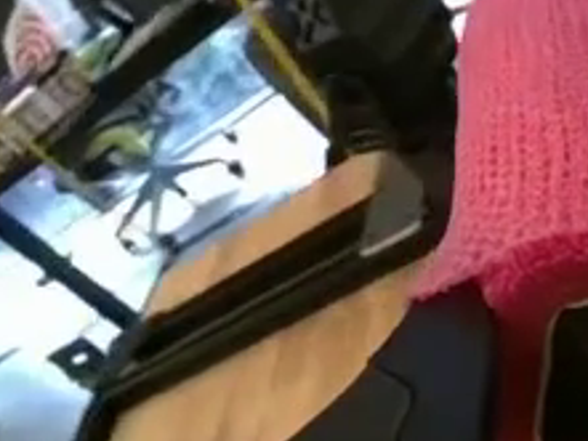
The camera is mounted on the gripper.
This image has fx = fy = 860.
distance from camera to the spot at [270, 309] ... 0.654 m
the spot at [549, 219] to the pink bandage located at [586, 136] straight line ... 0.015 m
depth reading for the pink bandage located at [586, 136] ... 0.097 m
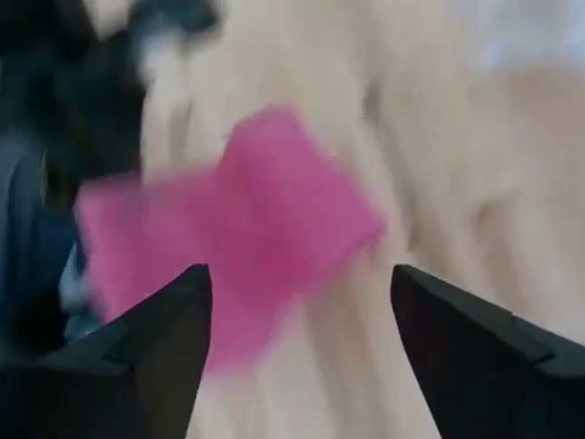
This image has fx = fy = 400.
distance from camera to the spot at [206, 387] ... 0.330 m
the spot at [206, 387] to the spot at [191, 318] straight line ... 0.283 m
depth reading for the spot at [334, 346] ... 0.301 m
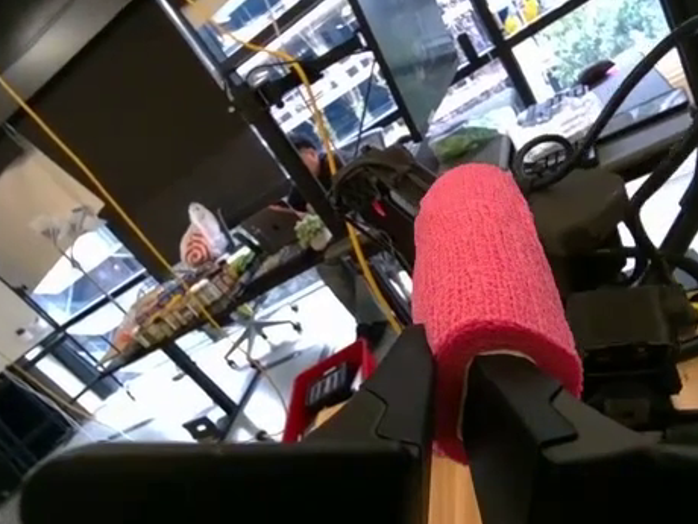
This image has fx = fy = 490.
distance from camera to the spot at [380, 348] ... 2.861 m
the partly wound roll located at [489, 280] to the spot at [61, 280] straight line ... 4.804 m
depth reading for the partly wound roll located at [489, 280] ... 0.096 m
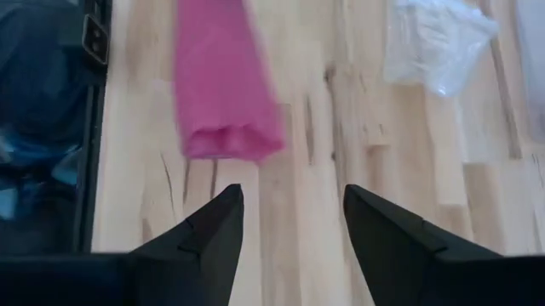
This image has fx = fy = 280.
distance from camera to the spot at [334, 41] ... 0.373 m
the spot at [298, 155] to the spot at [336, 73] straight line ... 0.123 m
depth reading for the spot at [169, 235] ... 0.064 m
